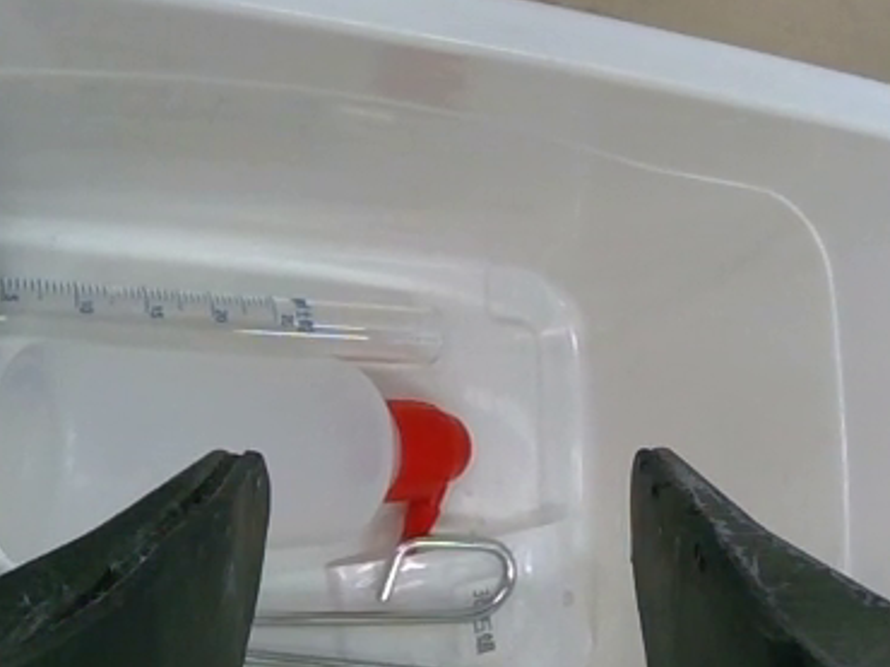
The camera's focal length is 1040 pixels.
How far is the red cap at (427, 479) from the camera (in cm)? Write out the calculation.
True span ≈ 4.7 cm
Opposite edges: (426, 533), (430, 403)
Span in pixels = √((430 − 426)² + (533 − 403)²) = 130 px
Depth = focal length × true span ÷ span in pixels = 1040 × 4.7 ÷ 130 = 37.6 cm
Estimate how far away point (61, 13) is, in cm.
18.0
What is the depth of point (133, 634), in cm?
9.2
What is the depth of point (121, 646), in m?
0.089
